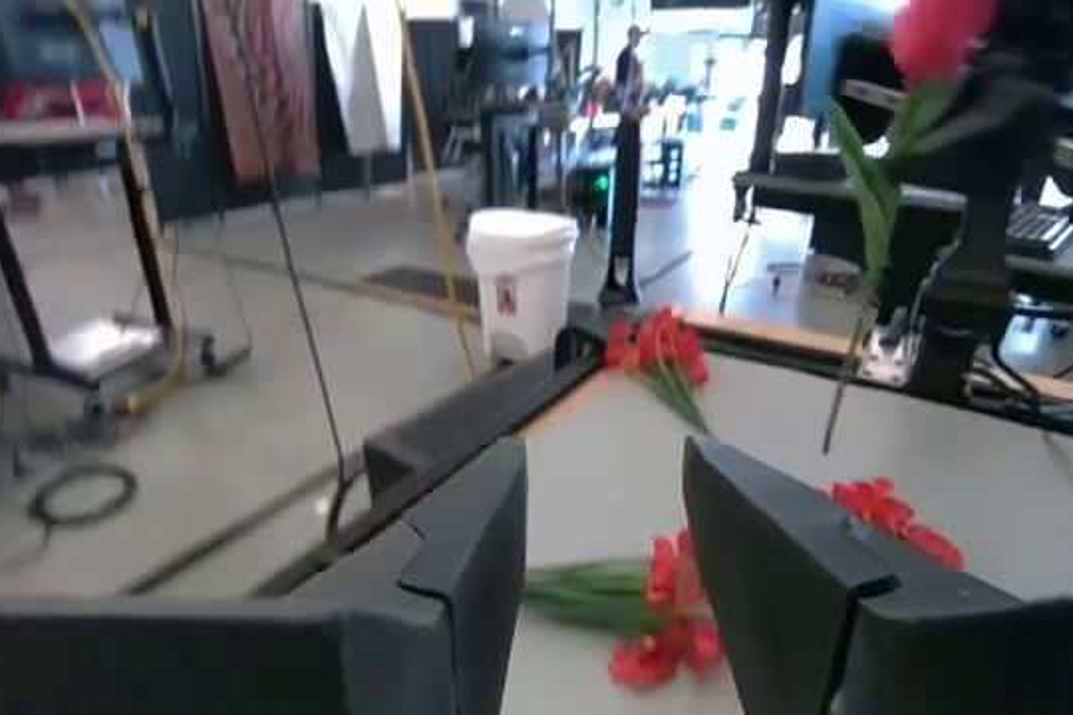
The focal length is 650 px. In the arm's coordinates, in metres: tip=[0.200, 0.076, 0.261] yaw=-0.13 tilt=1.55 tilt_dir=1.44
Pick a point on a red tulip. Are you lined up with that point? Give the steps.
Red tulip: at (926, 56)
Going straight down, the gripper lands: below the picture
Offset right in the picture: about 0.145 m
Offset up in the picture: about 0.201 m
Picture right, in the arm's axes = (cos(yaw), sin(yaw)) = (cos(-0.13), sin(-0.13)) = (0.992, -0.130)
Picture up, in the arm's axes = (-sin(yaw), cos(yaw)) = (0.130, 0.992)
Move = offset right * picture right + offset up * picture up = 0.145 * (0.992, -0.130) + 0.201 * (0.130, 0.992) = (0.170, 0.181) m
Goal = tip + move = (0.200, 0.076) + (0.170, 0.181) = (0.370, 0.257) m
Length of the move = sqrt(0.170^2 + 0.181^2) = 0.248 m
Lined up (within 0.02 m)? 0.248 >= 0.02, so no
